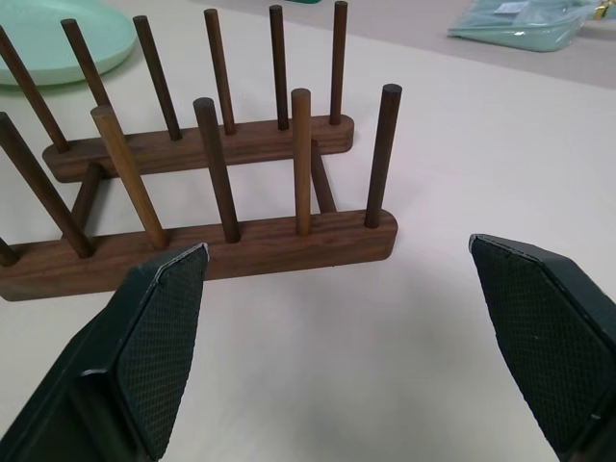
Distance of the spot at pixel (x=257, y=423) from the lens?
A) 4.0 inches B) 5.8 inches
B
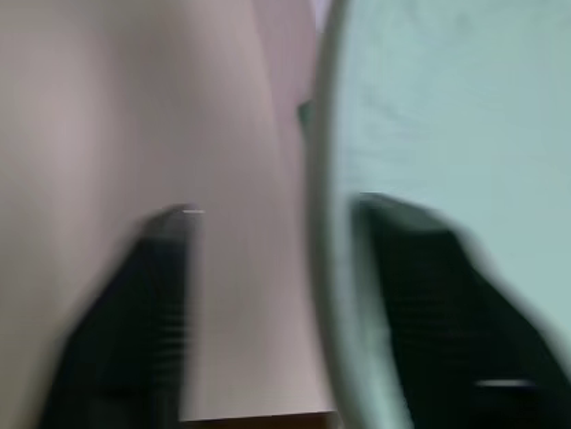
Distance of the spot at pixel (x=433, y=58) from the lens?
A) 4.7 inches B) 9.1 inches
A
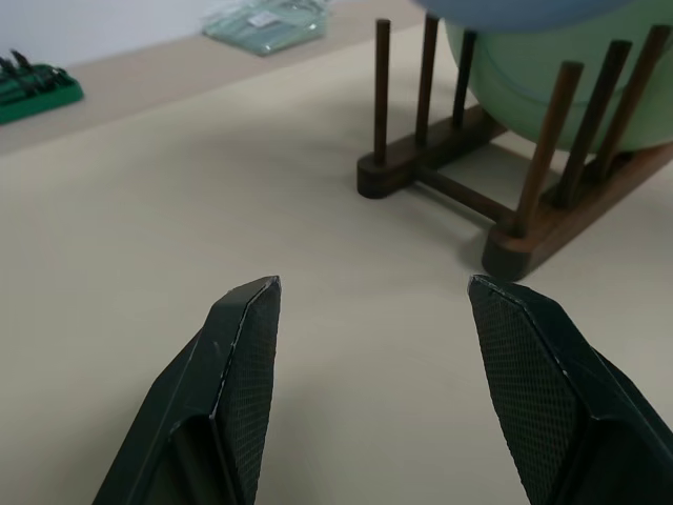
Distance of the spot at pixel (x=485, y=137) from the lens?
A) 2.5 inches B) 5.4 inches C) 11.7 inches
C
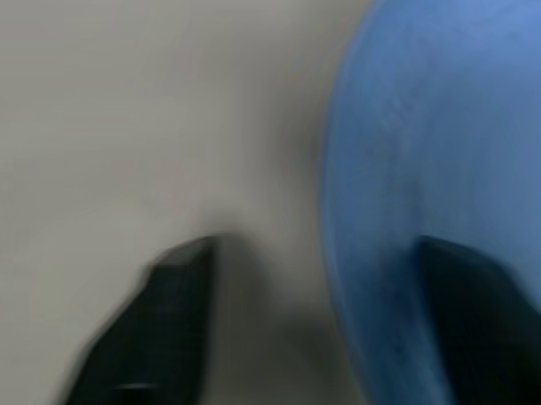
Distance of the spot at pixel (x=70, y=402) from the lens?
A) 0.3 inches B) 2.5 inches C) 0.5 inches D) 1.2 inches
B
